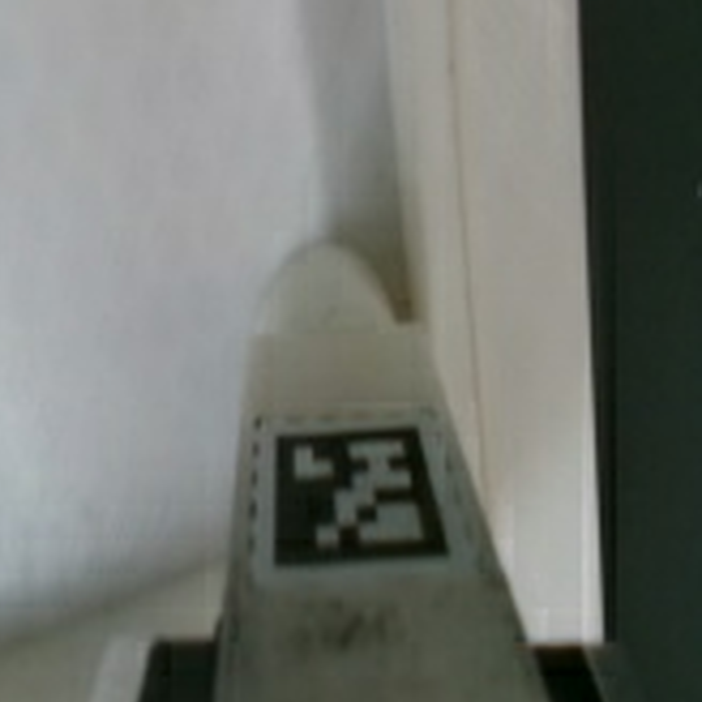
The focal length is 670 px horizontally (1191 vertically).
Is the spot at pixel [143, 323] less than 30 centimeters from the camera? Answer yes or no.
yes
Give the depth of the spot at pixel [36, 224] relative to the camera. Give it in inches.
5.2 inches or so.
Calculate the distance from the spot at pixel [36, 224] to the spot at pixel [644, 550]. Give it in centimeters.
The distance is about 14.3 centimeters.
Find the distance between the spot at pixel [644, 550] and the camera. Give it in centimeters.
Estimated at 16.7 centimeters.
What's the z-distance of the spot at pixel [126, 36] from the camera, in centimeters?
Maybe 12.7 centimeters.
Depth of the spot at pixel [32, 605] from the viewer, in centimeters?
14.5 centimeters or so.
